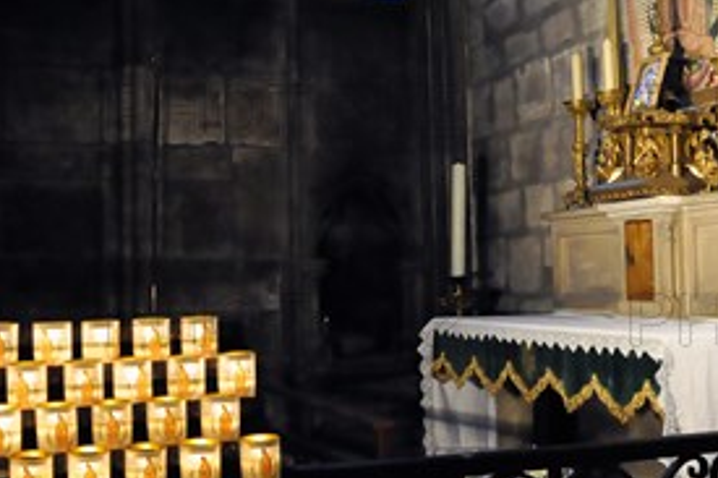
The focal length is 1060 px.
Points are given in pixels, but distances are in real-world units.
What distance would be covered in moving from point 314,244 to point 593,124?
2.34 meters

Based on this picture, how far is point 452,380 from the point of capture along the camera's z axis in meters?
5.20

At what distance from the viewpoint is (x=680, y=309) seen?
14.9 feet

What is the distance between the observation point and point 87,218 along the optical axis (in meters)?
7.34

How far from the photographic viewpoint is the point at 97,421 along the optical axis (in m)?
2.20

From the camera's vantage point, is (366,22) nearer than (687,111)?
No

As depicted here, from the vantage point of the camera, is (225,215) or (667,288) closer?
(667,288)

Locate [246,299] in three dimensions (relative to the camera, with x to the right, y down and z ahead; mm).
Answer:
(-803, 425, 7648)

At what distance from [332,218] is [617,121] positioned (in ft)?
10.6

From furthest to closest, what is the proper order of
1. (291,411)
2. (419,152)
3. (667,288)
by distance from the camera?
(419,152) > (291,411) > (667,288)

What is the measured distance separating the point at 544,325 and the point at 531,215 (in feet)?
9.21

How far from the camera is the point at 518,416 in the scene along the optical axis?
199 inches

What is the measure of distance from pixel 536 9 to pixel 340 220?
6.90 feet

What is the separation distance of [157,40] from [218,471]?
5.72 meters

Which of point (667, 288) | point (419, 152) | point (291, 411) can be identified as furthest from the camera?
point (419, 152)

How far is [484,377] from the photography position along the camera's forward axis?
188 inches

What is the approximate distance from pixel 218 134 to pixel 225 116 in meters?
0.15

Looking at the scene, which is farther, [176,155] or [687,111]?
[176,155]

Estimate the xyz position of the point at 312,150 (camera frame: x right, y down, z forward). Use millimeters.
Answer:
(-347, -660, 7840)

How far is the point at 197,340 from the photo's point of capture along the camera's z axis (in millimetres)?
2351

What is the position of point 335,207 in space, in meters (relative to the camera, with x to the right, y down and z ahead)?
(-0.17, -0.24, 7.87)

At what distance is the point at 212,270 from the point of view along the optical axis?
759 cm

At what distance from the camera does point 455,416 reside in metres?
5.32
